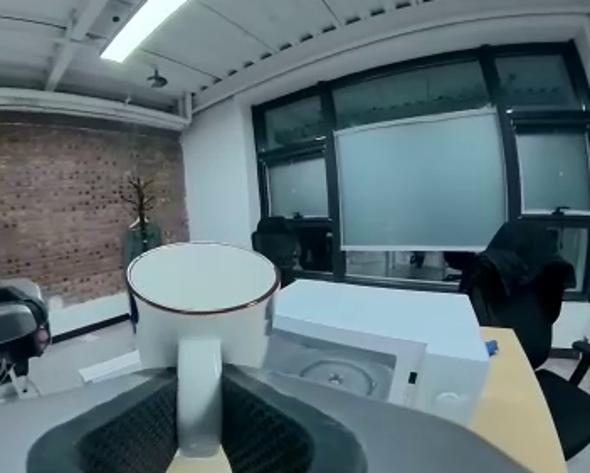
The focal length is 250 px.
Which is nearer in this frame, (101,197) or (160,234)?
(101,197)

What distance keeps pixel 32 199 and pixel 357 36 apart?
11.764 feet

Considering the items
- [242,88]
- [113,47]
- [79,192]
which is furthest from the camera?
[242,88]

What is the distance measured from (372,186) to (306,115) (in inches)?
45.35

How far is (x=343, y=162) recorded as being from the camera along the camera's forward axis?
288.8 cm

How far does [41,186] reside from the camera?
1.700m

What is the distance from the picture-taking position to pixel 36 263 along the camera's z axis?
1.664 metres

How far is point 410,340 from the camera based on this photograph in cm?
41.0

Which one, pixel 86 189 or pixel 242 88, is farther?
pixel 242 88

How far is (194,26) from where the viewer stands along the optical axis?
1.774 meters

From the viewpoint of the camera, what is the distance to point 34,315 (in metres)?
0.127

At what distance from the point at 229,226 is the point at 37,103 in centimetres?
263.9

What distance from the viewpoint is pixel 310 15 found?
1978mm

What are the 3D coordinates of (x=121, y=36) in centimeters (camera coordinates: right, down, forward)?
(-105.0, -141.2, 119.5)

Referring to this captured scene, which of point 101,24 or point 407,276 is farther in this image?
point 407,276

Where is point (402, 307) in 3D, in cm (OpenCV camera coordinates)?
(23.7, 14.8, 55.7)

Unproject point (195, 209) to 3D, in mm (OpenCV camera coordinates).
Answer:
(-1410, -403, 3475)

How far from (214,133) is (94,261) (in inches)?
89.22

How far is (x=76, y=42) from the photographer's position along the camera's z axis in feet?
3.892

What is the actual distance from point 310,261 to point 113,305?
2.496m

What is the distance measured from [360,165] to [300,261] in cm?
131.7

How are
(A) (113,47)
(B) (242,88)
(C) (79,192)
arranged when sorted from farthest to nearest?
(B) (242,88) → (C) (79,192) → (A) (113,47)

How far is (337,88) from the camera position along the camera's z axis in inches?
110.70
